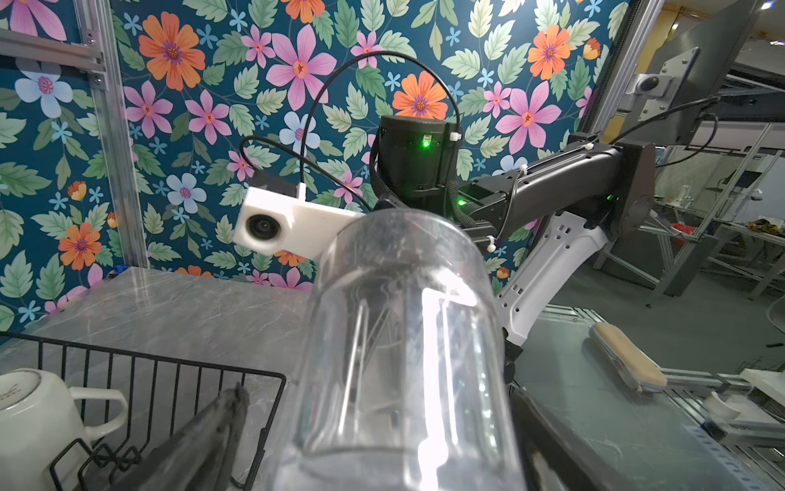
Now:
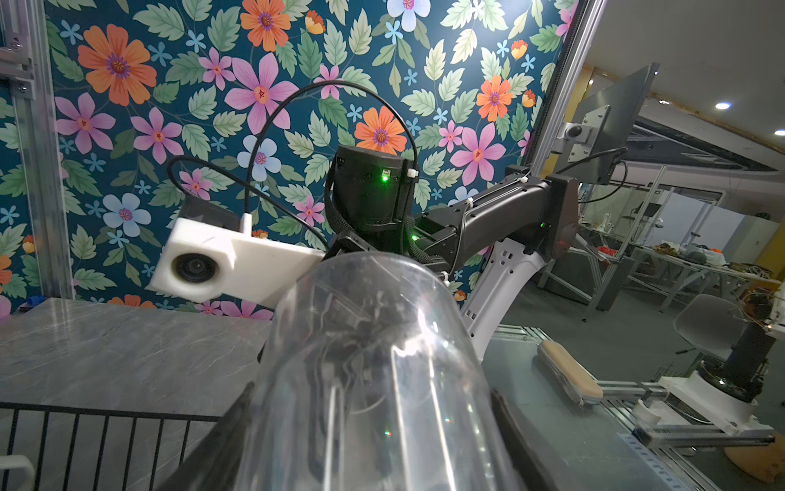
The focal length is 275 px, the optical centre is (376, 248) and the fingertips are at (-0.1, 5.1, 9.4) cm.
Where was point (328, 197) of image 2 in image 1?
[372, 166]
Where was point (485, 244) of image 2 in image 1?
[537, 215]
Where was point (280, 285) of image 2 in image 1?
[323, 245]
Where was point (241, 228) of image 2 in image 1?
[297, 195]
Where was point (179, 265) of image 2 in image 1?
[251, 224]
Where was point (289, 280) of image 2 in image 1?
[333, 236]
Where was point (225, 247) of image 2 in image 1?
[285, 211]
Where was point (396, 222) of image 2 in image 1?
[439, 187]
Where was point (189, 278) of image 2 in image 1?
[258, 235]
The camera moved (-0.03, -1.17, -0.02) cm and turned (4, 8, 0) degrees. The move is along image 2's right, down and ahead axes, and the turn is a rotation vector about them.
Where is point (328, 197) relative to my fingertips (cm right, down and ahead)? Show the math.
In image 1: (372, 166)
Lens distortion: small, but non-square pixels can throw off triangulation
Depth by eye ≈ 24.0 cm
Right of the camera ≈ -4.3 cm
Down from the camera ≈ -4.2 cm
Offset = (right, down, depth) − fingertips = (-4.3, -4.2, 24.0) − (-0.1, 5.1, 9.4) = (-4.2, -9.3, 14.6) cm
Between the fingers? no
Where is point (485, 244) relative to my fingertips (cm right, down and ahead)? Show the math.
In image 1: (537, 215)
Lens distortion: small, but non-square pixels can throw off triangulation
Depth by eye ≈ 31.6 cm
Right of the camera = (x − centre x) × depth ÷ focal length = (485 − 376) × 31.6 ÷ 275 = 12.5 cm
Down from the camera = (y − centre y) × depth ÷ focal length = (244 − 248) × 31.6 ÷ 275 = -0.5 cm
Offset = (right, down, depth) − fingertips = (12.5, -0.5, 31.6) − (-0.1, 5.1, 9.4) = (12.6, -5.6, 22.2) cm
Between the fingers? no
